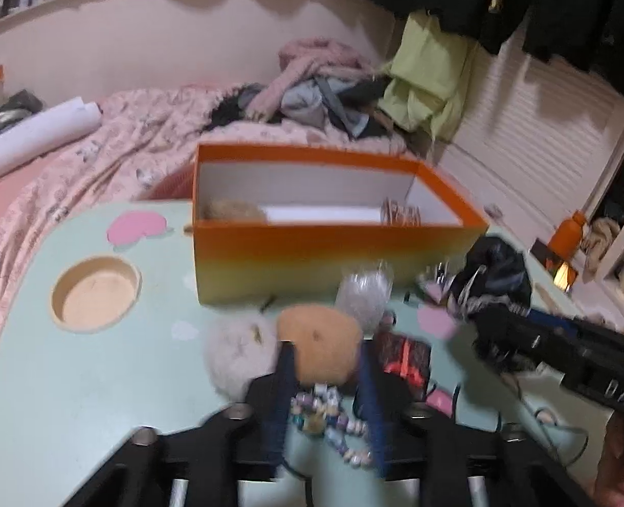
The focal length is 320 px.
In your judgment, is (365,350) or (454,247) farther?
(454,247)

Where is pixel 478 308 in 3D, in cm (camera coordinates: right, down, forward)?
(8.5, 2.8, 14.4)

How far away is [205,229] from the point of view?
168mm

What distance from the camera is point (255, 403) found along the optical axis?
8.1 centimetres

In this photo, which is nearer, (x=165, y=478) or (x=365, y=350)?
(x=165, y=478)

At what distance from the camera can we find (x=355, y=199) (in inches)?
12.87

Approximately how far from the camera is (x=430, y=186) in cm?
31.7

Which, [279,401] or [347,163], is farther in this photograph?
[347,163]

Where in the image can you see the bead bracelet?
(327, 416)

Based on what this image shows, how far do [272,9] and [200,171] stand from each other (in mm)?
1213

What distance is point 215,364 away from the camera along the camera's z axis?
140 mm

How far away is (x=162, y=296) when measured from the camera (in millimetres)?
197

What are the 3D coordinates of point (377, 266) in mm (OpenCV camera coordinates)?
(47, 9, 224)

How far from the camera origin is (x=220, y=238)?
0.579 feet

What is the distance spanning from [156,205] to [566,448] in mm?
405

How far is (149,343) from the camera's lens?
0.550ft

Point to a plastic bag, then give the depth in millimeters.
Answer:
(364, 289), 189 millimeters

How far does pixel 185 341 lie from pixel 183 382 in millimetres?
28

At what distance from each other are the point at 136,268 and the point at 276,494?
7.07 inches
